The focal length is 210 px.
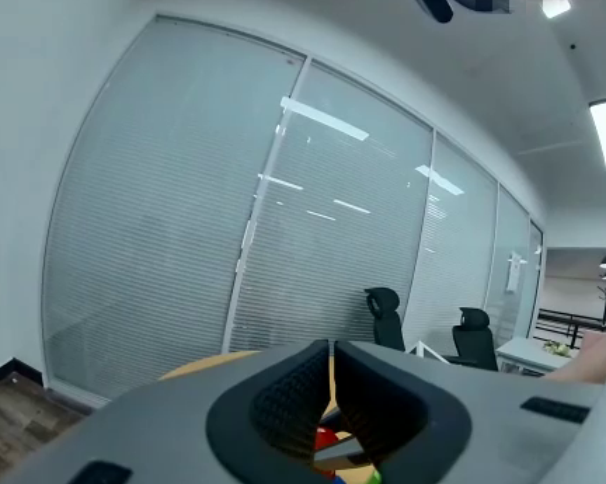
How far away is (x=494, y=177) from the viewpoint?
1650 mm

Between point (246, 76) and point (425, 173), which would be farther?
point (425, 173)

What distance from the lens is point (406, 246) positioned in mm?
1309

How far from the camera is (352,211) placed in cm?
119.6

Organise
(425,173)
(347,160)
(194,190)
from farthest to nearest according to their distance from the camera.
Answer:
(425,173) → (347,160) → (194,190)

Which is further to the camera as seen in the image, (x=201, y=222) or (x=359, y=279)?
(x=359, y=279)

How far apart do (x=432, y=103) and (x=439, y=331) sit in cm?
193.8

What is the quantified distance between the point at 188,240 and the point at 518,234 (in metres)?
3.312

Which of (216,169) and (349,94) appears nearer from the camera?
(216,169)

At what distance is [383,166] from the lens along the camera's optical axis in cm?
125.2

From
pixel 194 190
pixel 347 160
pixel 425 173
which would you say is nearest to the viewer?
pixel 194 190

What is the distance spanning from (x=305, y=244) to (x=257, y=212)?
0.977ft

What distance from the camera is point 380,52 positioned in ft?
4.122

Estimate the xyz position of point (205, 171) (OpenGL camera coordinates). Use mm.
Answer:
(-484, 341, -987)

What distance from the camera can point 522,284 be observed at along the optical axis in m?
1.908

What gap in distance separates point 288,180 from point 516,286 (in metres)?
2.975

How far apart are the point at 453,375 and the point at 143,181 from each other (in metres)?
1.235

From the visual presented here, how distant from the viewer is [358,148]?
1202mm

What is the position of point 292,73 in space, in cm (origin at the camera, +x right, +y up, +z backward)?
(-9.0, 101.2, -108.4)

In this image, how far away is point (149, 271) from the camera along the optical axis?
0.925 m

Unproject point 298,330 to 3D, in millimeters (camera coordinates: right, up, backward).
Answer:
(-34, -487, -1124)

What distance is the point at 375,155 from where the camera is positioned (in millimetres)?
1233

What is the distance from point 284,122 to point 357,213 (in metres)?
0.662
